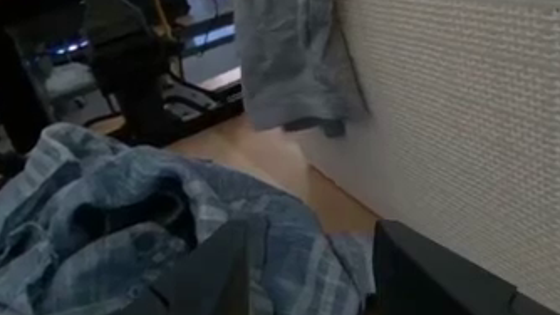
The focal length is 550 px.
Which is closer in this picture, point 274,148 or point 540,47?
point 540,47

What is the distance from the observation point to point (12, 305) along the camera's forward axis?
0.327 metres

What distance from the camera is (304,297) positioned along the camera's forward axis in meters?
0.355

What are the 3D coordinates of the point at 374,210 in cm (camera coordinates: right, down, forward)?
(7.6, 4.2, 44.3)

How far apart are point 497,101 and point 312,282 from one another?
0.559ft

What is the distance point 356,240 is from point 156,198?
14.0cm

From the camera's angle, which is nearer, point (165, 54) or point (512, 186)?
point (512, 186)

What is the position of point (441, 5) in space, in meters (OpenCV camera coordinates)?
(0.074, -0.070, 0.250)

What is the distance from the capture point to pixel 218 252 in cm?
8.8

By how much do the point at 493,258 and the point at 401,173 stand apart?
0.082 metres

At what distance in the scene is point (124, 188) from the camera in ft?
1.193

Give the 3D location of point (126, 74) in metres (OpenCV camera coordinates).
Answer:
(-0.177, -0.096, 0.617)

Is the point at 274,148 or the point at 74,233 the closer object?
the point at 74,233

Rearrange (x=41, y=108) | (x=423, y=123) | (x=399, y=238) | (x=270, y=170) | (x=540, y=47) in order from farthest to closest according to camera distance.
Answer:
(x=41, y=108) > (x=270, y=170) > (x=423, y=123) > (x=540, y=47) > (x=399, y=238)

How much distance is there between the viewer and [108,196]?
36.3 centimetres

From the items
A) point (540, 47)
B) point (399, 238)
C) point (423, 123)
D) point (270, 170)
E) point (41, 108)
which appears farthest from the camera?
point (41, 108)

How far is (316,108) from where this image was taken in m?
0.369

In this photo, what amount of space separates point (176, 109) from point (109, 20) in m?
0.157

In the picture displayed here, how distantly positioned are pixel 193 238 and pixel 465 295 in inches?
12.54

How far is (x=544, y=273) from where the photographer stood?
0.280 meters

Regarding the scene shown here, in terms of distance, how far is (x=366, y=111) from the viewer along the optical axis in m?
0.372

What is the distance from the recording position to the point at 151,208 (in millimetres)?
372
